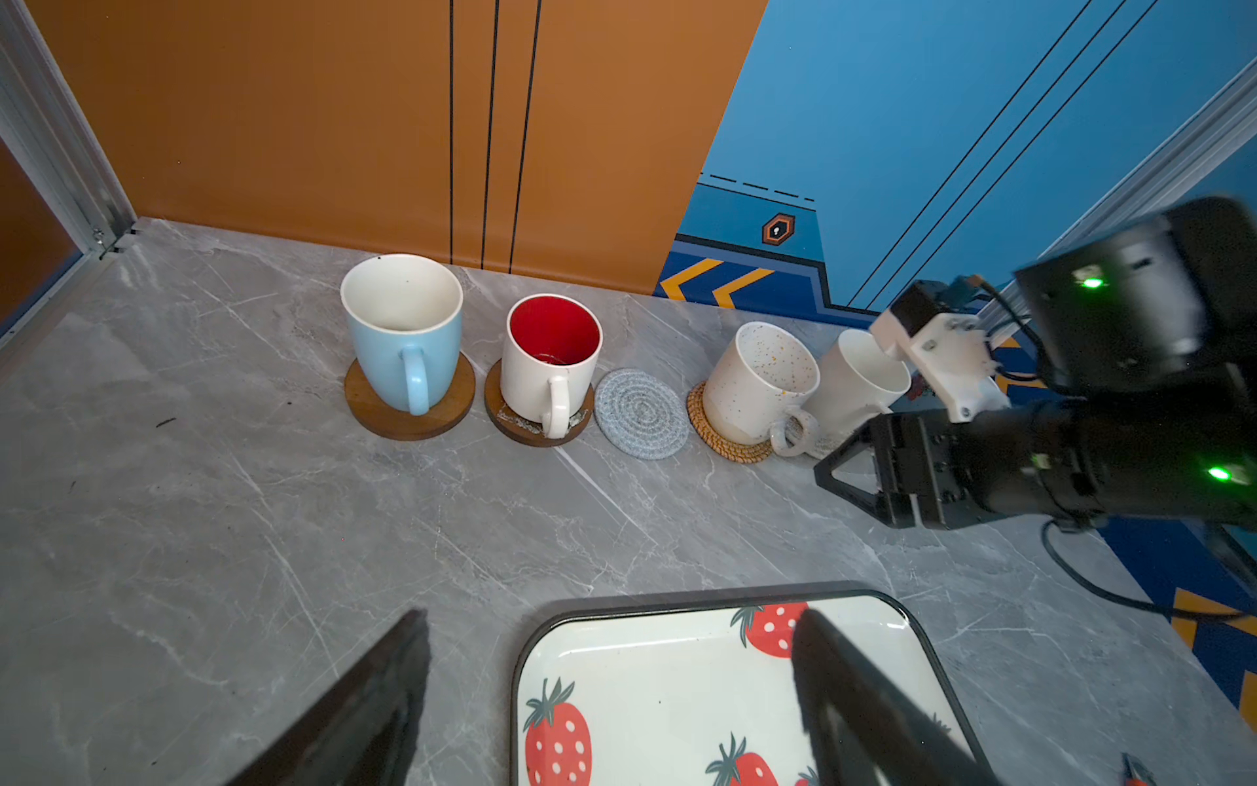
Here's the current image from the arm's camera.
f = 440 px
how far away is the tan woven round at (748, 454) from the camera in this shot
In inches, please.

18.6

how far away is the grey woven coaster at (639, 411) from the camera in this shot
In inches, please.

18.3

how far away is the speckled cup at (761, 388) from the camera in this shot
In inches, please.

15.9

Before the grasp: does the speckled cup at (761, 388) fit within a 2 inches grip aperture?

nope

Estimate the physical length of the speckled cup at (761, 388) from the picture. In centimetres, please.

12.1

